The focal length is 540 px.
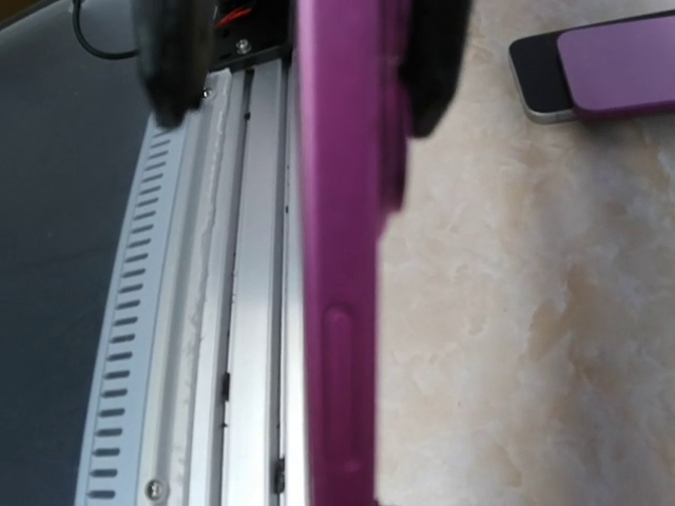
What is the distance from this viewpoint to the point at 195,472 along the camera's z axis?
0.237 metres

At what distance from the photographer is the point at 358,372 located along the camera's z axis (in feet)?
0.187

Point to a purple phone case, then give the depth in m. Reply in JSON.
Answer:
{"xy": [338, 264], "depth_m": 0.052}

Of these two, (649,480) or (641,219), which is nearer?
(649,480)

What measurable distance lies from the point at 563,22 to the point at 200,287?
0.921ft

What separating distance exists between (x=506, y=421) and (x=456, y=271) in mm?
75

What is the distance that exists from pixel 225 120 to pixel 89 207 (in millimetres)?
116

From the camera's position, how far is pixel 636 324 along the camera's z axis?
21.0cm

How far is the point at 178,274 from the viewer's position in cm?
30.3

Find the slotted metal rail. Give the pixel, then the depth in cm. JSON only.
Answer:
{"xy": [243, 316], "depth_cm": 27.5}

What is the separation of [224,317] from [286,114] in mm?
148

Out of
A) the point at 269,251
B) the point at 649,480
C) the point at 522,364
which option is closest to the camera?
the point at 649,480

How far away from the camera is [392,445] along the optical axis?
8.59 inches

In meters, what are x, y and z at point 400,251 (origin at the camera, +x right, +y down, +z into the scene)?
(0.034, -0.001, 0.267)

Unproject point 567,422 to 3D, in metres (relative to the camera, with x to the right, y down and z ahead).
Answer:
(0.095, 0.068, 0.200)

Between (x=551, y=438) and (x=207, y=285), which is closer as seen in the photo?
(x=551, y=438)

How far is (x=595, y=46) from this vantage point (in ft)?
0.904

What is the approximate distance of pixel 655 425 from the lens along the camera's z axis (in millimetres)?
188

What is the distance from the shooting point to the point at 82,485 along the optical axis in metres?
0.251
